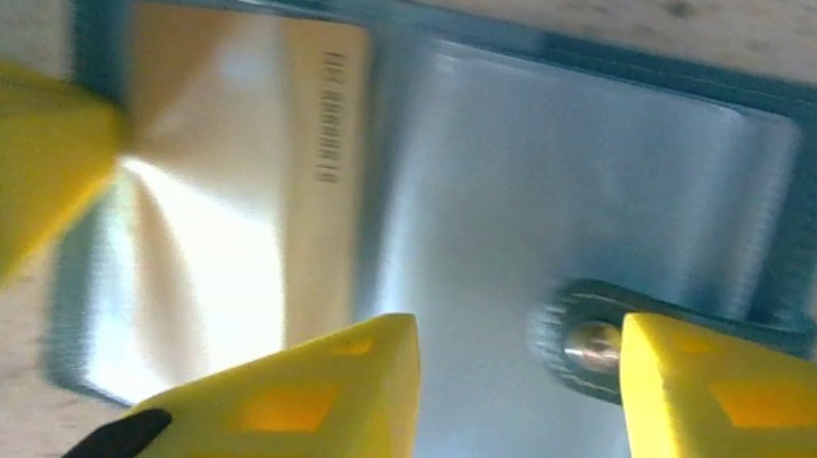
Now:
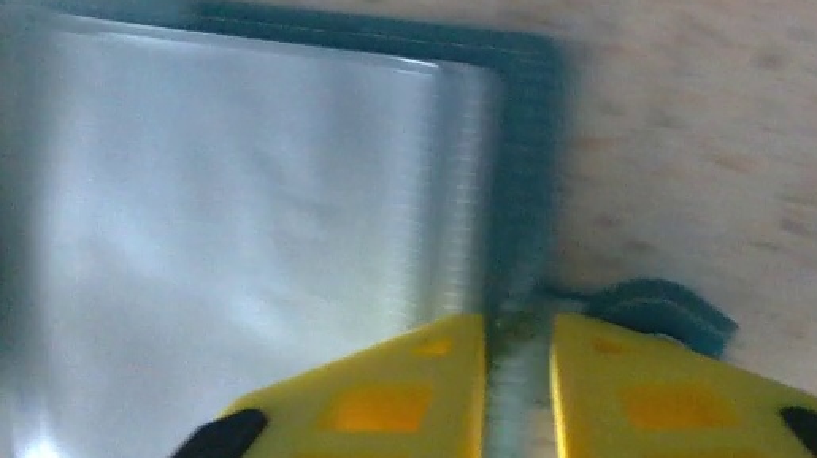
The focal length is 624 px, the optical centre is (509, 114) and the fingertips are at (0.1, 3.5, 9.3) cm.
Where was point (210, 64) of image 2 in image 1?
[554, 91]
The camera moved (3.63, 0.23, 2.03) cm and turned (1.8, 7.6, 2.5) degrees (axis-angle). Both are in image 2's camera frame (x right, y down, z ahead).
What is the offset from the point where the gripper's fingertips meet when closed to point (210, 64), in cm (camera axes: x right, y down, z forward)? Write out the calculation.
Same point in image 1: (554, 91)
Lens distortion: small
Corrected for the turn = (554, 91) rotated by (-1.8, -7.6, -2.5) degrees = (471, 111)
Parallax in x = 471 − 210 = 261 px
Pixels from centre = 471 − 509 = -38 px
Depth = (focal length × move right − pixels from centre × move ahead) ÷ parallax = (624 × 3.63 − (-38) × 2.03) ÷ 261 = (2265.12 − (-77.14)) ÷ 261 = 2342.26 ÷ 261 = 9.0 cm
Right of the camera = (x − centre x) × depth ÷ focal length = (210 − 509) × 9.0 ÷ 624 = -4.3 cm
Down from the camera = (y − centre y) × depth ÷ focal length = (64 − 114) × 9.0 ÷ 624 = -0.7 cm
Offset = (right, down, depth) − fingertips = (-4.3, -0.7, 9.0) − (0.1, 3.5, 9.3) = (-4.4, -4.2, -0.3) cm
Between the fingers? no
